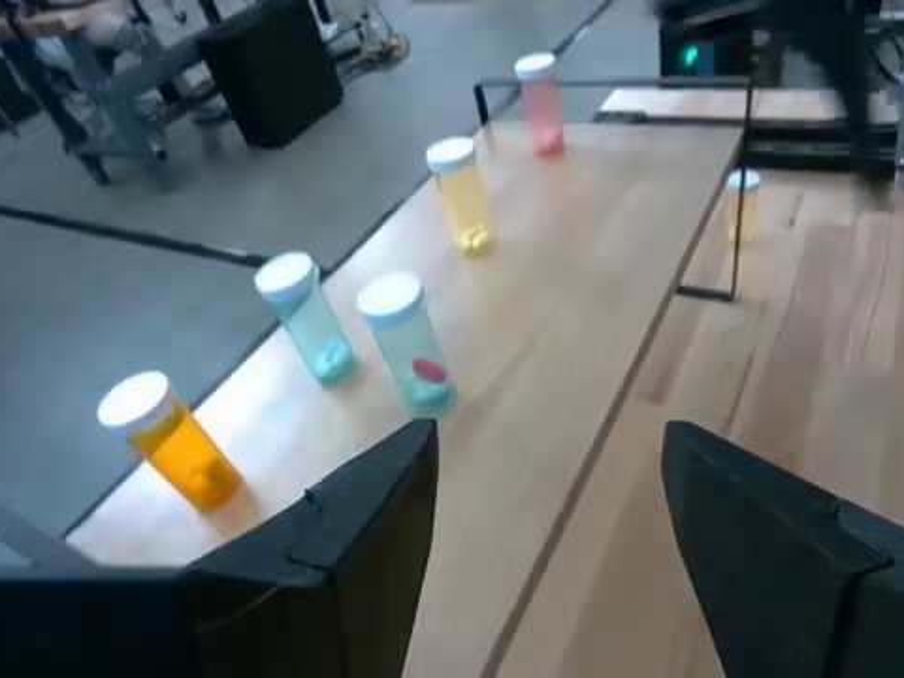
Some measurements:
Counting the pink bottle at (533,66) and the yellow bottle at (145,413), how many lie further right in the image than the yellow bottle at (145,413): one or none? one
Two claims: the pink bottle at (533,66) is to the left of the white cap at (392,292), or the pink bottle at (533,66) is to the right of the white cap at (392,292), from the camera's view. Which direction appears in the false claim: left or right? left
Someone behind the camera is looking at the white cap at (392,292). Which way should they turn their head to see the yellow bottle at (145,413), left or right? left
If the two objects were actually the same size, which would look smaller in the image, the white cap at (392,292) or the pink bottle at (533,66)? the pink bottle
If a ripple spread out evenly in all directions from the camera, which object would it pass first, the pink bottle at (533,66) or the yellow bottle at (145,413)? the yellow bottle
